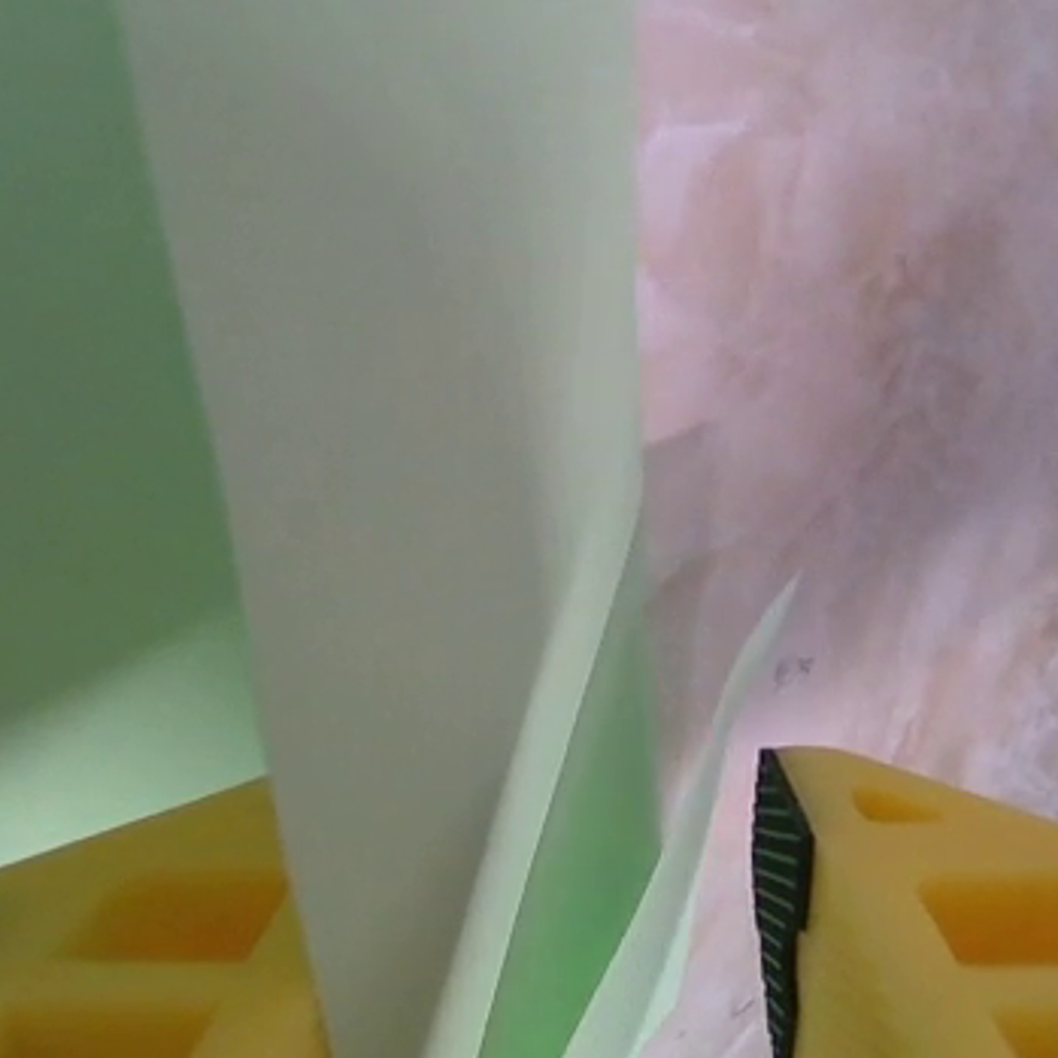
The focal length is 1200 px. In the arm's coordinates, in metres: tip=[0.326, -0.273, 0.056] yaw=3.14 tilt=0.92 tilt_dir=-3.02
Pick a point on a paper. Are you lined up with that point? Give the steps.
Paper: pixel (374, 234)
Going straight down, the gripper lands at: (281, 625)
Error right in the image: about 0.013 m
Error up in the image: about 0.037 m
Image right, in the arm's axes = (cos(yaw), sin(yaw)) = (cos(3.14), sin(3.14)) = (-1.000, 0.002)
Image up, in the arm's axes = (-sin(yaw), cos(yaw)) = (-0.002, -1.000)
Move = error right * image right + error up * image up = 0.013 * (-1.000, 0.002) + 0.037 * (-0.002, -1.000) = (-0.013, -0.037) m
Goal = tip + move = (0.326, -0.273) + (-0.013, -0.037) = (0.313, -0.310) m
Distance to move = sqrt((-0.013)^2 + (-0.037)^2) = 0.039 m
Lined up (within 0.02 m)? 0.039 >= 0.02, so no
